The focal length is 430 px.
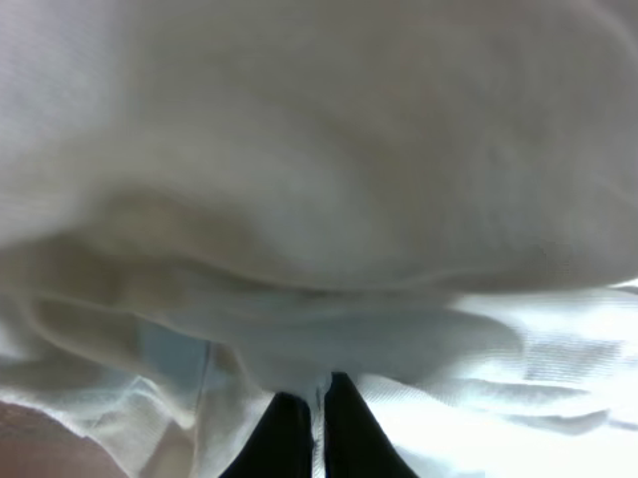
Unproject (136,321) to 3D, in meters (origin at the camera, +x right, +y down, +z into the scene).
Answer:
(-0.033, 0.015, 0.079)

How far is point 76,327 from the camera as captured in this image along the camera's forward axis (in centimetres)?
7.6

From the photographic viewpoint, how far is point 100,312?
75 mm

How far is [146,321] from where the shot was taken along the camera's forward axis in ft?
0.259

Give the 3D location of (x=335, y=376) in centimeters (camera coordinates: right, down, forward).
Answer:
(0.3, 2.7, 8.5)

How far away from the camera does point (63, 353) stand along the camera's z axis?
77 mm

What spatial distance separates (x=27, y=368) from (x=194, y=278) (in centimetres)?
3.4

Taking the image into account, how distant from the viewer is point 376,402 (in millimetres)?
95

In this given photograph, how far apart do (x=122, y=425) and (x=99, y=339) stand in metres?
0.024

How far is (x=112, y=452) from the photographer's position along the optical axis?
0.092 m

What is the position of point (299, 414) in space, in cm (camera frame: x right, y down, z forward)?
(-0.3, 2.9, 7.1)

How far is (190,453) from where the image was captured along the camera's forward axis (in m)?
0.094

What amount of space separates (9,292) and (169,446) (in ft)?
0.153

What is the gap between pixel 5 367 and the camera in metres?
0.074

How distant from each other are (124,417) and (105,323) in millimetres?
24

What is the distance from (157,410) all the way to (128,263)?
0.034 meters

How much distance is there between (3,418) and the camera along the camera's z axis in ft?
0.279
